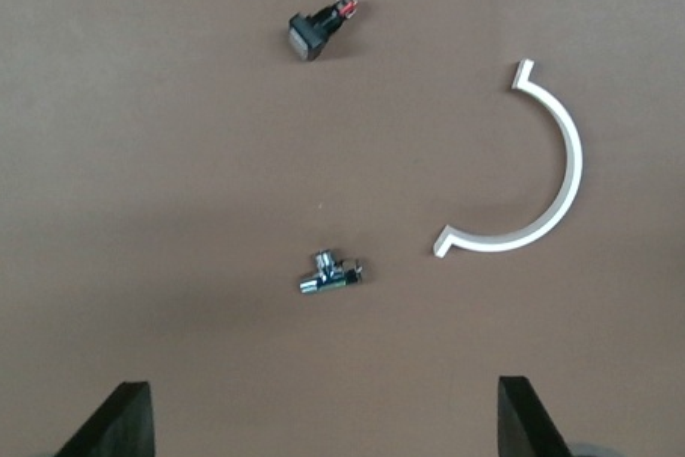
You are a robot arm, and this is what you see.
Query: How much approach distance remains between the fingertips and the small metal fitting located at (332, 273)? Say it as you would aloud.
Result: thirty-eight centimetres
